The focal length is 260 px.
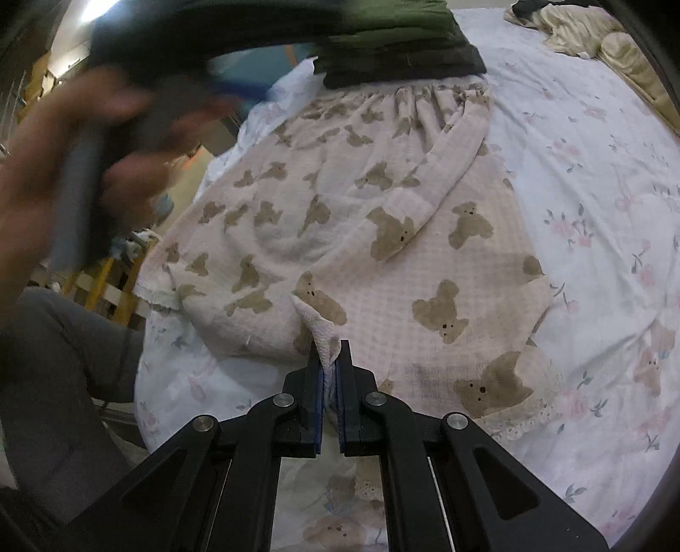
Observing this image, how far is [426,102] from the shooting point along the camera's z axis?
28.2 centimetres

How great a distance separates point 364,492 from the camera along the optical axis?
11.5 centimetres

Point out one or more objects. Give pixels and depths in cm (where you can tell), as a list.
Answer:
- pants [340, 212]: 24.6 cm
- flowered bedsheet [595, 191]
- rumpled beige blanket [595, 38]

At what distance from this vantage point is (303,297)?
0.17 m

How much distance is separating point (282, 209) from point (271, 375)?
0.18 m

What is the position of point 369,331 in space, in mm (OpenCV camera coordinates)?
(24, 32, 162)

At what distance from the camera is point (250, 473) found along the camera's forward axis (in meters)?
0.05

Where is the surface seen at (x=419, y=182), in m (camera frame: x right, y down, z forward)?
(0.074, -0.082, 0.197)

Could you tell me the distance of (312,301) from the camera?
6.59 inches

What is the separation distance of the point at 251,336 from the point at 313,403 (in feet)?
0.41

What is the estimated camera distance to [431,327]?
156mm

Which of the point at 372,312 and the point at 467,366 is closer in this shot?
the point at 467,366

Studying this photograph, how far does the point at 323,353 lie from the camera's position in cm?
10.7

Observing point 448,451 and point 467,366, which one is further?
point 467,366

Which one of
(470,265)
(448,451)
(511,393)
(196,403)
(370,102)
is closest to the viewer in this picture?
(448,451)

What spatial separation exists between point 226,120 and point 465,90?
0.52 metres

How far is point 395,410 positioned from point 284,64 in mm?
917

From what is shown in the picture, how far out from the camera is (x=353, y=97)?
1.195 ft
